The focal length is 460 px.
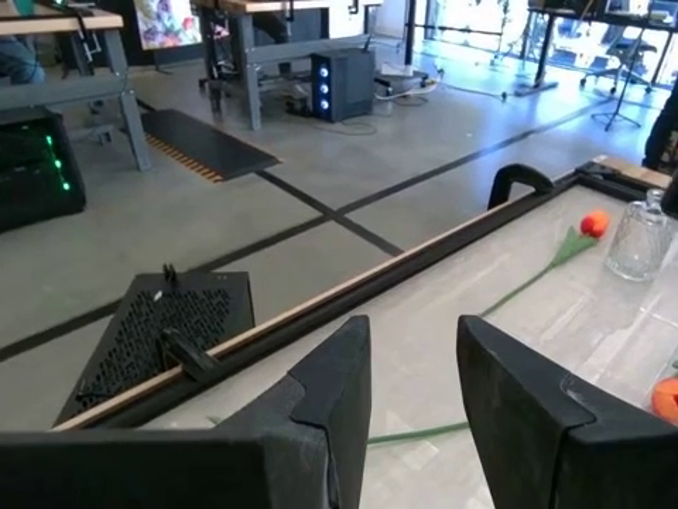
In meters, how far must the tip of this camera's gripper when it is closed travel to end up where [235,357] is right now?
0.368

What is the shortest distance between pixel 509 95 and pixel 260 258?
3.343m

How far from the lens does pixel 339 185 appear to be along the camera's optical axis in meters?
2.713

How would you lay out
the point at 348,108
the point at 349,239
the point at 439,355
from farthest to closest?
the point at 348,108 → the point at 349,239 → the point at 439,355

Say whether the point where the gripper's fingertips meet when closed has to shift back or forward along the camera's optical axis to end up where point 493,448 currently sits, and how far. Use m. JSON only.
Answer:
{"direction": "back", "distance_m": 0.028}

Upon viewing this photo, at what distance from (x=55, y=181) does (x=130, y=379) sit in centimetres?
195.3

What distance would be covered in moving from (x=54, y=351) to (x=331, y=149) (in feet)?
6.819

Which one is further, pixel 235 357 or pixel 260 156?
pixel 260 156

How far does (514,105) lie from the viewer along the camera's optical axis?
404.4 cm

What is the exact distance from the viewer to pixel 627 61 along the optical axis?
13.536 feet

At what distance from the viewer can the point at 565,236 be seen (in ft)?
2.115

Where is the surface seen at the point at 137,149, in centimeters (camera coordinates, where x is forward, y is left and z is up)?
(282.1, 119.6, 62.8)

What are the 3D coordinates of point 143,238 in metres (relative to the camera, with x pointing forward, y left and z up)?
(2.232, 0.920, 0.076)

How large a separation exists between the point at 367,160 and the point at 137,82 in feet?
8.822

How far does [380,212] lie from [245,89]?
5.037 ft

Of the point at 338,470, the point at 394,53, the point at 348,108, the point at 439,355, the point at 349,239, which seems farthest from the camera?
the point at 394,53

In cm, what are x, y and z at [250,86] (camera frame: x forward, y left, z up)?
(326.4, 61.2, 117.2)

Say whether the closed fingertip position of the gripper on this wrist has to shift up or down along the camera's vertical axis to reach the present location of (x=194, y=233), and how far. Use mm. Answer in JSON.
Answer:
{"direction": "up", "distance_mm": 119}

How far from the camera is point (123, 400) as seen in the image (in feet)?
1.335

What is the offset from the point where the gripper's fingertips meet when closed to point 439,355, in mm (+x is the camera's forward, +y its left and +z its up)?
(356, -86, -84)

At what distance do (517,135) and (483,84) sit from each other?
4.658 ft

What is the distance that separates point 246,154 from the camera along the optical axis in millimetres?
3064

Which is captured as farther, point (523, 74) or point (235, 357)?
point (523, 74)

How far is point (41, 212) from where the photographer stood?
7.688 feet

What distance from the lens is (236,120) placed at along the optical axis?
3.628 metres

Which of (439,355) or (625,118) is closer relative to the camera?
(439,355)

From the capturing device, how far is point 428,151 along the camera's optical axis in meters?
3.164
